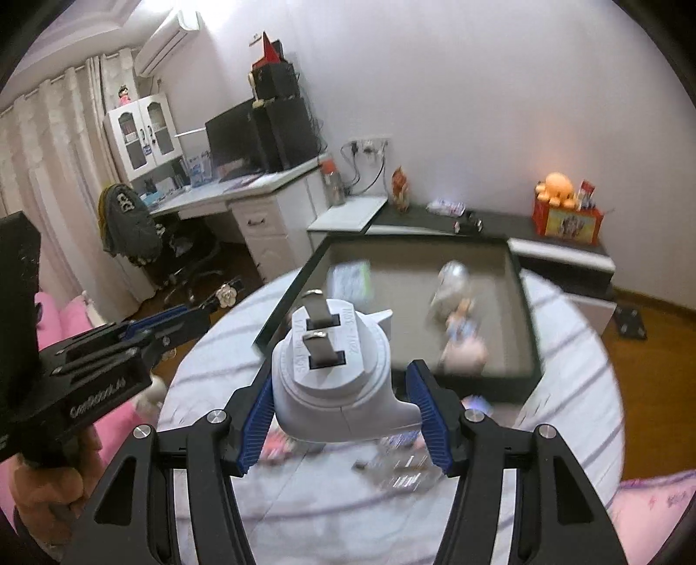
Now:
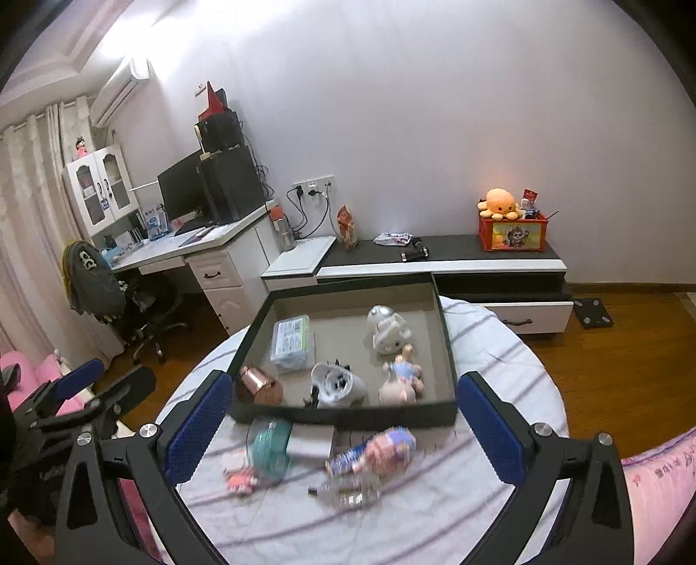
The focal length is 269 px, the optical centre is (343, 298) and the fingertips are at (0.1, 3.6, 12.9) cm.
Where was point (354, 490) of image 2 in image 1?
[410, 470]
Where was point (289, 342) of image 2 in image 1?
[349, 287]
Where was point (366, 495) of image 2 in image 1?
[424, 477]
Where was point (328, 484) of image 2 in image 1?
[380, 459]
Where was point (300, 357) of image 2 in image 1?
[361, 304]
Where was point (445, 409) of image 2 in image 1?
[519, 384]
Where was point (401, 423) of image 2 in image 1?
[478, 393]
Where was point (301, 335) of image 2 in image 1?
[362, 281]
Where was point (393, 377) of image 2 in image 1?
[459, 342]
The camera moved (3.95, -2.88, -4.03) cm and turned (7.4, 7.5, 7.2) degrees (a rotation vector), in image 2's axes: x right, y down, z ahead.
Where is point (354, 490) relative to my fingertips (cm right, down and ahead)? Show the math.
Match in image 1: (410, 470)
Lens distortion: too large to triangulate
Depth by eye ≈ 20.2 cm
Right of the camera ≈ 1.0 cm
Down from the camera ≈ 17.9 cm
From the fingertips = (right, down, depth) - fingertips = (1.0, 17.9, 20.2) - (0.1, 3.6, 12.9) = (0.9, 14.3, 7.3) cm
If I closed now, would that point be between the fingertips? no
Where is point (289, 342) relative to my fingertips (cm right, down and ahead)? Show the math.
Match in image 1: (349, 287)
Lens distortion: small
Corrected for the turn = (349, 287) rotated by (-7.4, -7.5, -7.2) degrees = (314, 323)
Parallax in x = 314 - 289 = 25 px
Pixels from centre = 314 - 343 = -29 px
Depth = (focal length × move right - pixels from centre × move ahead) / parallax = (269 × 3.95 - (-29) × (-4.03)) / 25 = (1062.55 - 116.87) / 25 = 945.68 / 25 = 37.8 cm
Right of the camera = (x - centre x) × depth / focal length = (289 - 343) × 37.8 / 269 = -7.6 cm
Down from the camera = (y - centre y) × depth / focal length = (342 - 298) × 37.8 / 269 = 6.2 cm
From the fingertips = (right, down, depth) - fingertips = (-7.6, 6.2, 37.8) - (0.1, 3.6, 12.9) = (-7.7, 2.6, 24.9) cm
If I closed now, would that point be between the fingertips? no
